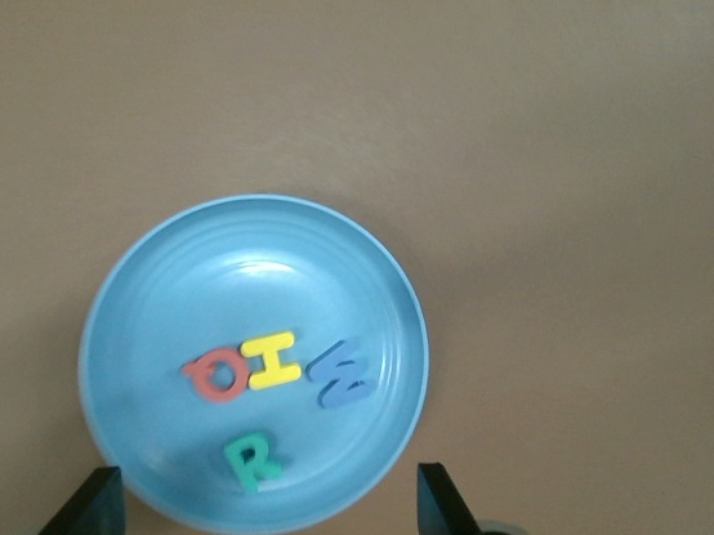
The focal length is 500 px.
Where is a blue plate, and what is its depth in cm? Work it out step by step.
Pixel: (250, 268)
Opposite edges: (150, 231), (359, 500)
Apparent size = √((359 − 150)² + (500 − 231)²) = 341 px
Physical size ≈ 19.7 cm
Distance from the camera = focal length × physical size / apparent size = 500 × 19.7 / 341 = 28.9 cm
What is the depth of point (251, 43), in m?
0.291
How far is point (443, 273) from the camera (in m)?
0.321
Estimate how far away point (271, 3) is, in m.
0.291
